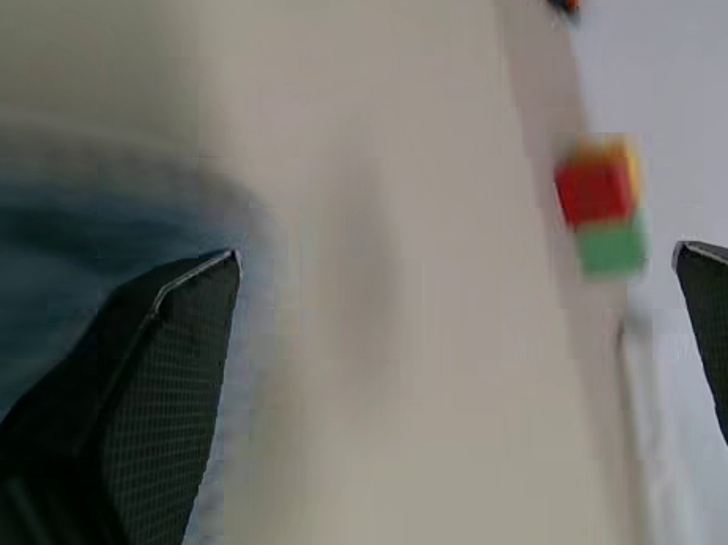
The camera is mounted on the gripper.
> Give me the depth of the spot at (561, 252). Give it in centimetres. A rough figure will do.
39
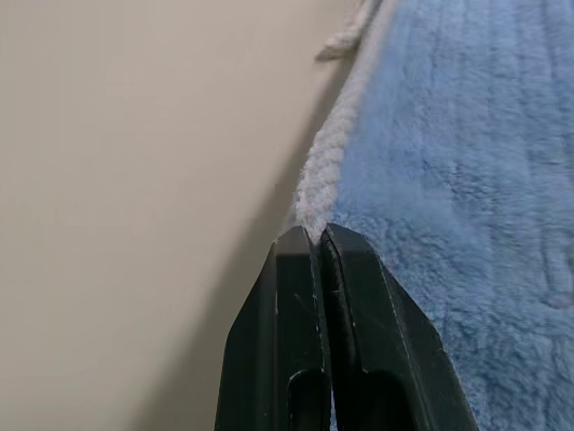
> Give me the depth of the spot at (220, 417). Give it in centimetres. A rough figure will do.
6
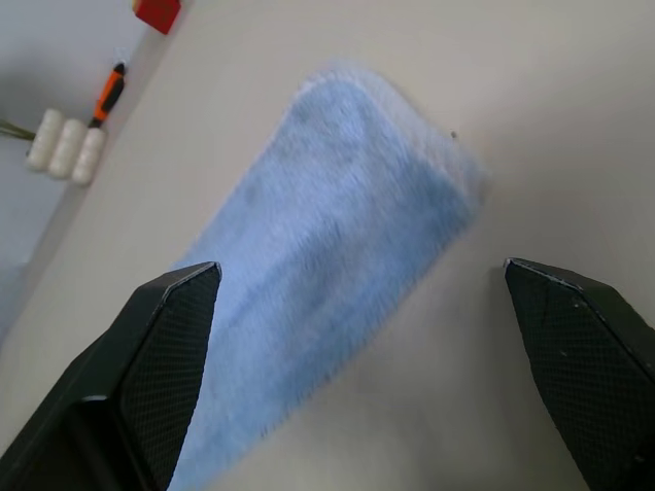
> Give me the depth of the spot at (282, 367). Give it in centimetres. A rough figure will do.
15
